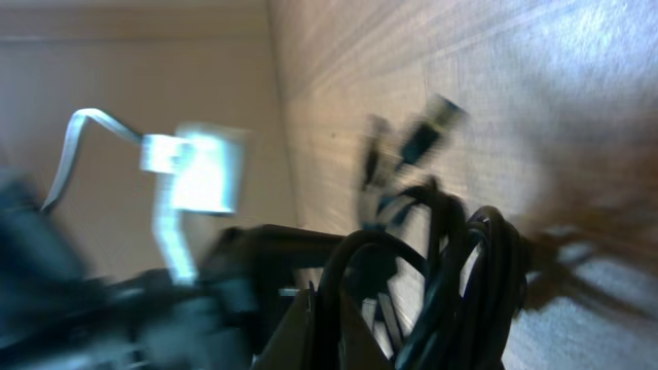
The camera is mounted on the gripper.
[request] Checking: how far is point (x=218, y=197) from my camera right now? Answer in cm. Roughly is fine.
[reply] 15 cm
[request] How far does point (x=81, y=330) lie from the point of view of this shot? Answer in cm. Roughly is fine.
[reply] 15 cm
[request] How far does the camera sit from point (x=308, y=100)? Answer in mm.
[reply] 556 mm
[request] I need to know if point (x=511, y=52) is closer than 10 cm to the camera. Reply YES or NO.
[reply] NO
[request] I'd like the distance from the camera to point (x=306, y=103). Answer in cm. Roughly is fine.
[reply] 57 cm
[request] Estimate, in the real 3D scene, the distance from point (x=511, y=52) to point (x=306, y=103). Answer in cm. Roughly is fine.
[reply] 43 cm
